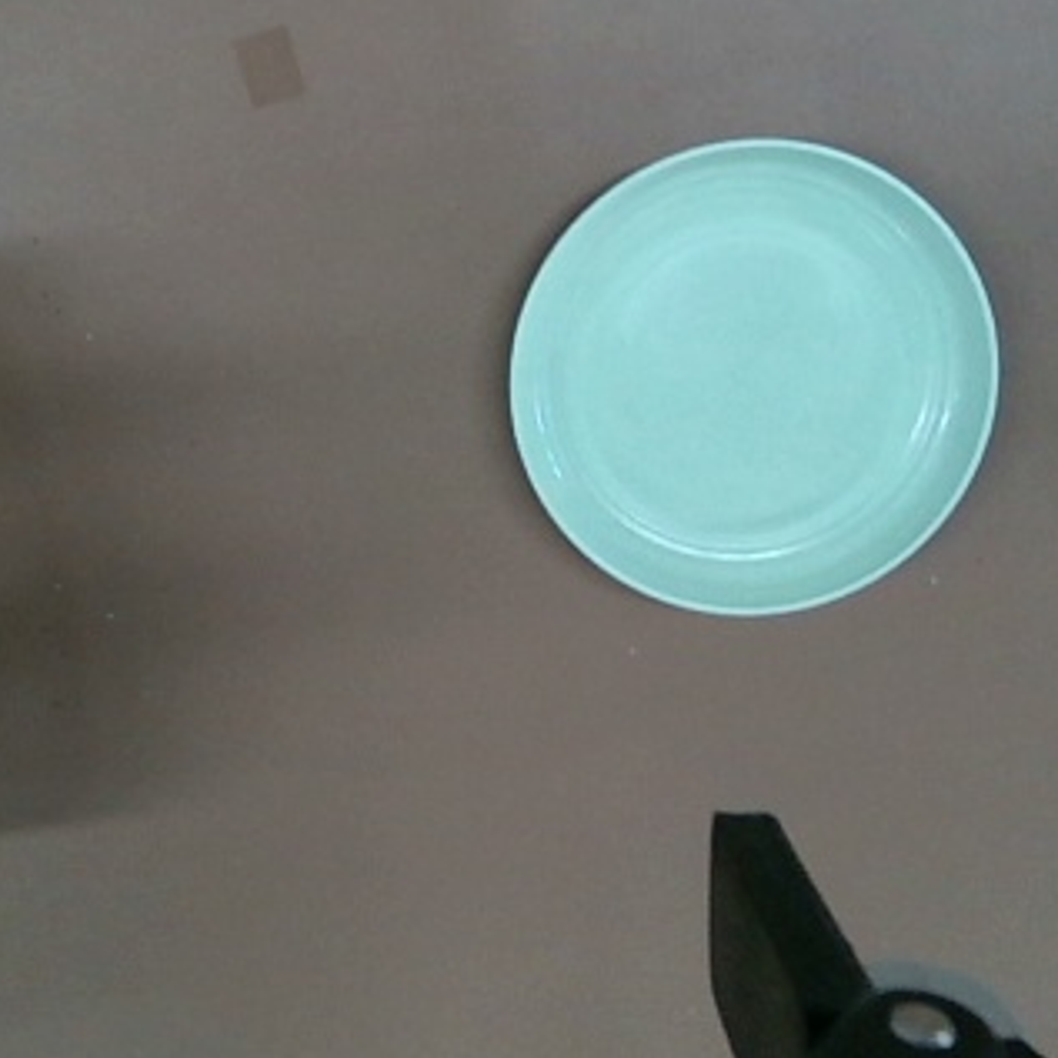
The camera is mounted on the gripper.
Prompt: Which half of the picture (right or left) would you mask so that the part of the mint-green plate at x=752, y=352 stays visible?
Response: Left.

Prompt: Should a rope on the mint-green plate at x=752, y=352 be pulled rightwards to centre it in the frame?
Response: No.

